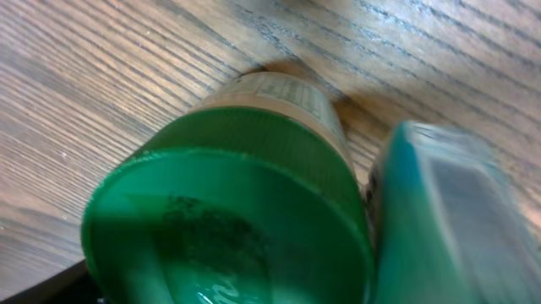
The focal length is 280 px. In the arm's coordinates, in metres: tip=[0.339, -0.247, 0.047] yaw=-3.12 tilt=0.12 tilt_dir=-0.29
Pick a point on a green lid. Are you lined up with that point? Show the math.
Green lid: pixel (224, 223)
Spot straight below the gripper: (281, 176)
Offset right in the image ≈ -0.004 m
Offset up in the image ≈ 0.036 m, ignoring height (the point only appears below the landing spot because of the viewpoint)
Image right, in the arm's axes = (cos(yaw), sin(yaw)) = (cos(-3.12), sin(-3.12)) = (-1.000, -0.022)
Image up, in the arm's axes = (-sin(yaw), cos(yaw)) = (0.022, -1.000)
Move = offset right * image right + offset up * image up = -0.004 * (-1.000, -0.022) + 0.036 * (0.022, -1.000) = (0.005, -0.036) m
New position = tip + move = (0.339, -0.247) + (0.005, -0.036) = (0.344, -0.283) m
Length of the move = sqrt(0.005^2 + (-0.036)^2) = 0.036 m
Lined up (within 0.02 m)? 0.036 >= 0.02, so no
